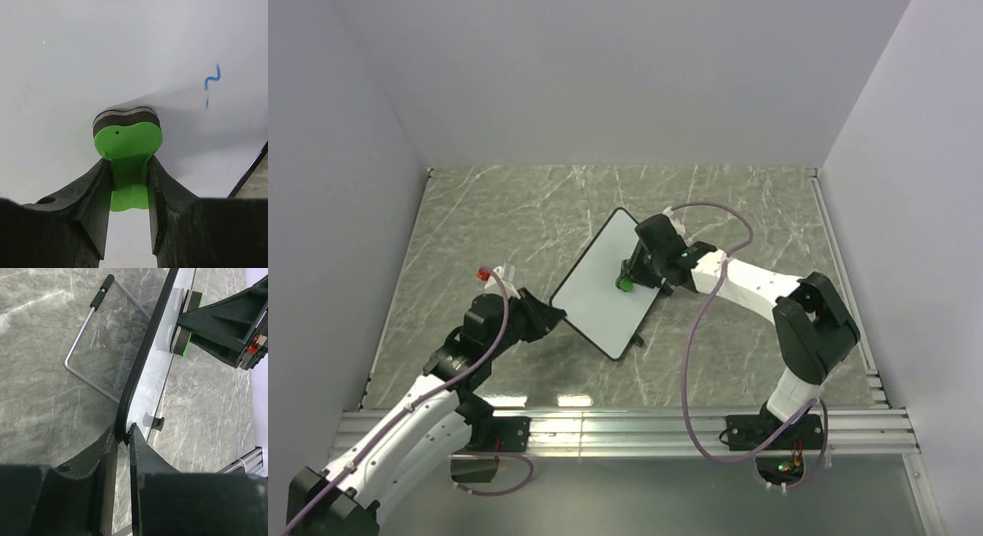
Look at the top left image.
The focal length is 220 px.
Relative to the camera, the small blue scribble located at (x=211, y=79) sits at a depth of 13.2 centimetres.
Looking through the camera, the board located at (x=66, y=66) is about 11.3 centimetres away.
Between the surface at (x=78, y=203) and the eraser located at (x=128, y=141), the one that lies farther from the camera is the eraser located at (x=128, y=141).
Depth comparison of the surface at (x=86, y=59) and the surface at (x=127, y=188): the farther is the surface at (x=127, y=188).
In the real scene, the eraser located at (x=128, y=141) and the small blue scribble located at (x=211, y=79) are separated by 6.4 centimetres, point to point.
